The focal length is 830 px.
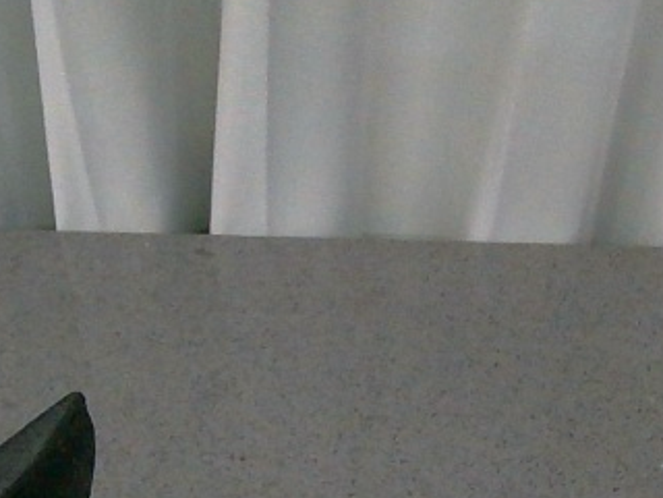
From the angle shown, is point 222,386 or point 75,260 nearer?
point 222,386

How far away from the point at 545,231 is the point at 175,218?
0.299 metres

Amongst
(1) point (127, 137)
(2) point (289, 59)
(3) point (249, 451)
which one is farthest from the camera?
(1) point (127, 137)

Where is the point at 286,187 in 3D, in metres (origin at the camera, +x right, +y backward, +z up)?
(-0.034, -0.640, 0.047)

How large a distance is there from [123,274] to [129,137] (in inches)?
3.97

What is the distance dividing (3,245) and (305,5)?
0.300m

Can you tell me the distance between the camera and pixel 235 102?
59.0cm

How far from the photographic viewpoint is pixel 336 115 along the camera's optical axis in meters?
0.609

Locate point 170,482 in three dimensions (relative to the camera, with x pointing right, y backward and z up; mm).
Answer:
(-85, -440, -123)

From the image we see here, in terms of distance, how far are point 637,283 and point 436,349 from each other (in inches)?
7.03

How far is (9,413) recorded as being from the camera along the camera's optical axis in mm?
482

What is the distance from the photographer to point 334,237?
2.179 feet

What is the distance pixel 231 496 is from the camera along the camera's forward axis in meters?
0.431

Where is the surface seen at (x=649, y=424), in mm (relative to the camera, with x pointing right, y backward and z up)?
(187, -479, -103)

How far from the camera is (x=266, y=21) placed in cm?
55.0

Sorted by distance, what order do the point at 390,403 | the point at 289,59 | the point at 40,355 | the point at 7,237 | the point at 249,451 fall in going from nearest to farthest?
the point at 249,451, the point at 390,403, the point at 40,355, the point at 289,59, the point at 7,237

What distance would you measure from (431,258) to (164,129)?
0.736ft

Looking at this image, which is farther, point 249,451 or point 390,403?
point 390,403

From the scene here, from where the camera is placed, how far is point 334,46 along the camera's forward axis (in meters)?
0.576

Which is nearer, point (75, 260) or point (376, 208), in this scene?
point (75, 260)

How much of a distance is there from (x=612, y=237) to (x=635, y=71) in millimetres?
147

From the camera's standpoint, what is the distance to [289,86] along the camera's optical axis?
0.587 metres

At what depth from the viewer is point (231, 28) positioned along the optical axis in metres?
0.553
